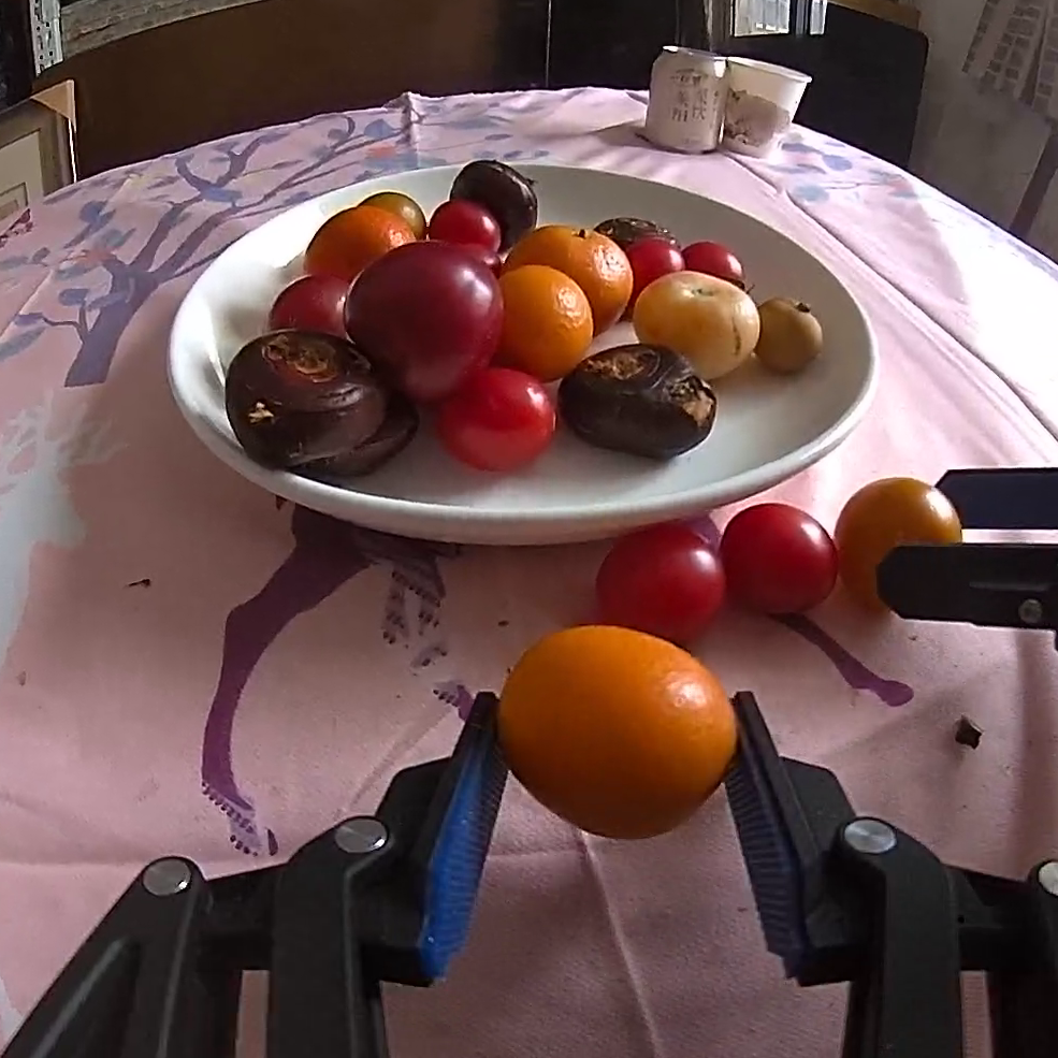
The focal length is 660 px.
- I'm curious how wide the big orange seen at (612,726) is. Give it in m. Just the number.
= 0.038
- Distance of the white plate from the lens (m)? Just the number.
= 0.210
